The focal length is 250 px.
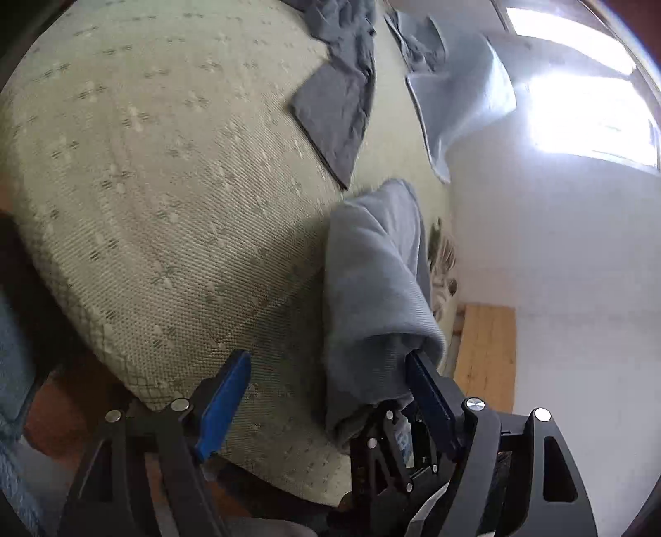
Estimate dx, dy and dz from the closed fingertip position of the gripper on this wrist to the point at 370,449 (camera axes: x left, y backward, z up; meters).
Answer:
(-0.030, -0.016, -0.077)

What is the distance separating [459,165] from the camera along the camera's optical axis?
3.769ft

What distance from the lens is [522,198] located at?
41.60 inches

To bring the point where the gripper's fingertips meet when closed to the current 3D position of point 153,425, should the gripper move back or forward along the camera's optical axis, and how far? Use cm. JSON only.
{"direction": "back", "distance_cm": 7.3}

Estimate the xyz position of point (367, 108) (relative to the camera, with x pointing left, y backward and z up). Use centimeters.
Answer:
(-6.3, -31.5, 26.7)

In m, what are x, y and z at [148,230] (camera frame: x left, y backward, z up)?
(0.105, -0.121, 0.032)

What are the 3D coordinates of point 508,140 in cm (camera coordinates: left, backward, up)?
(-95.2, -91.3, 75.6)

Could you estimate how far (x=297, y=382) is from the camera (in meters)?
0.246

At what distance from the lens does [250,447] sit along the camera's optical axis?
0.632 feet

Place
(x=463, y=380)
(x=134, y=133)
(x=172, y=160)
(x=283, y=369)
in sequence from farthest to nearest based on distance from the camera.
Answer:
(x=463, y=380) → (x=283, y=369) → (x=172, y=160) → (x=134, y=133)

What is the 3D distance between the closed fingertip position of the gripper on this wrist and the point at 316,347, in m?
0.144

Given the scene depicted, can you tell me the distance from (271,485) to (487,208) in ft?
5.122

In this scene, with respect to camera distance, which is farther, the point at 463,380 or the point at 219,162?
the point at 463,380

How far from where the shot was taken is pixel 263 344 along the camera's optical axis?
206 millimetres

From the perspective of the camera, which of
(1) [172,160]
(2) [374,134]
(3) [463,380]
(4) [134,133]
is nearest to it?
(4) [134,133]

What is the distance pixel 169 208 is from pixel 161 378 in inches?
4.23

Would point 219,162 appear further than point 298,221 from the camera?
No

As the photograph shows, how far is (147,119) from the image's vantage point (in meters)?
0.103

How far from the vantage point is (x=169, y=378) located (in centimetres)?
13.5

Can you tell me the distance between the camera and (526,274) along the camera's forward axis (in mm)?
1301

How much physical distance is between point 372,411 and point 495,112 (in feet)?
3.987

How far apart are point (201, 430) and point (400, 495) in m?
0.157

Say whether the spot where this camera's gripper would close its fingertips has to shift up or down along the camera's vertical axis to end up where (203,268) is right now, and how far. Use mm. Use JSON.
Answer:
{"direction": "up", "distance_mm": 46}

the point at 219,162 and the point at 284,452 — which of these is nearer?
the point at 219,162

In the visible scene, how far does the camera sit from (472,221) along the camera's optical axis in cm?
131.4

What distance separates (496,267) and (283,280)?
1.653 m

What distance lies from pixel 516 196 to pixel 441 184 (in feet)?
1.967
